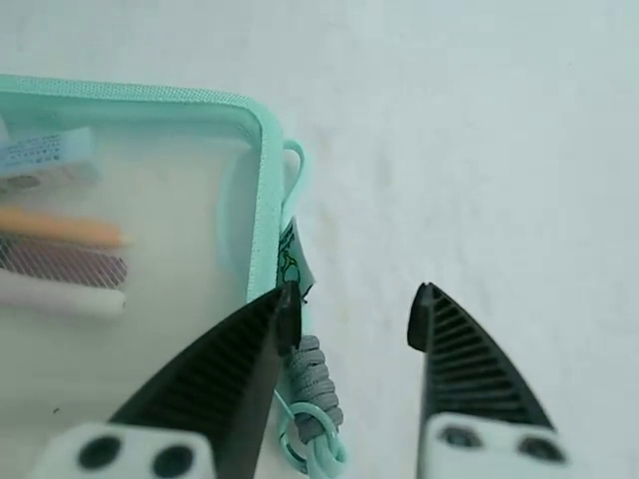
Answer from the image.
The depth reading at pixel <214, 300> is 7 in.
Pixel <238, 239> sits 8 in from the camera.
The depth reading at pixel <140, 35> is 9 in.
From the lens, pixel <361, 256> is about 8 in away.
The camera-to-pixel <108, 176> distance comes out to 8 in.
